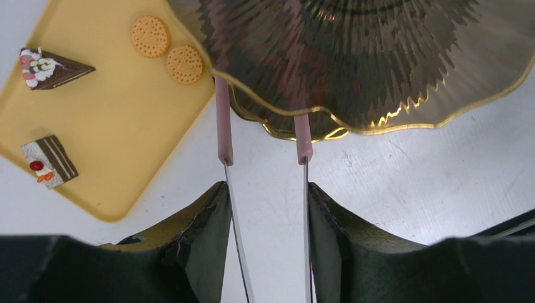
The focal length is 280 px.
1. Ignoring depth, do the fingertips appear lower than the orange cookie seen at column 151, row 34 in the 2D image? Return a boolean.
True
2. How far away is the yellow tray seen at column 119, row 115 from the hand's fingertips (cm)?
30.7 centimetres
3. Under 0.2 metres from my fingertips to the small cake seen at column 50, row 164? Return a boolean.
False
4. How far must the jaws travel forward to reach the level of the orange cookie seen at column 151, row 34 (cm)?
24.5 centimetres
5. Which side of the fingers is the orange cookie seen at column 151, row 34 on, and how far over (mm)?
148 millimetres left
